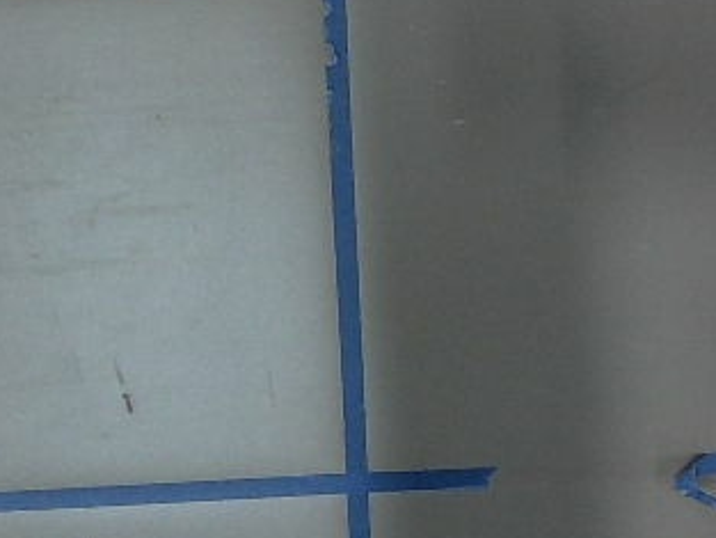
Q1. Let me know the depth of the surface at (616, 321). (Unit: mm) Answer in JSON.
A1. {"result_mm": 479}

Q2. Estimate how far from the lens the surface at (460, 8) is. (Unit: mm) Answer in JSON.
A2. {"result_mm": 442}

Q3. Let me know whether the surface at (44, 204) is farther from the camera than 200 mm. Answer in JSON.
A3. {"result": true}

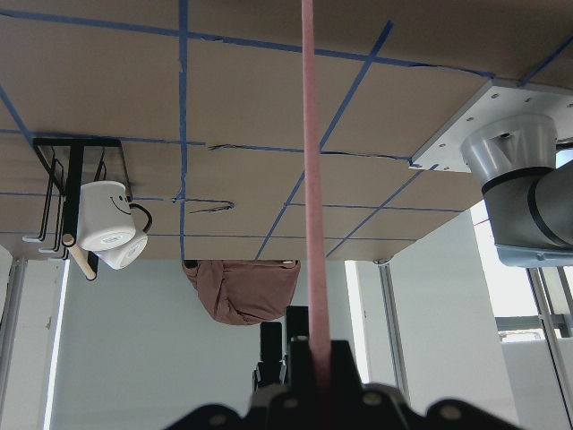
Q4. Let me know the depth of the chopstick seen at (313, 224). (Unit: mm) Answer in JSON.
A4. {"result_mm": 194}

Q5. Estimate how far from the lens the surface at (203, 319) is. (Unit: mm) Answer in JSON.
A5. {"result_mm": 2315}

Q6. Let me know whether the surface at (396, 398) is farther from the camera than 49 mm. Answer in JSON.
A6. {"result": true}

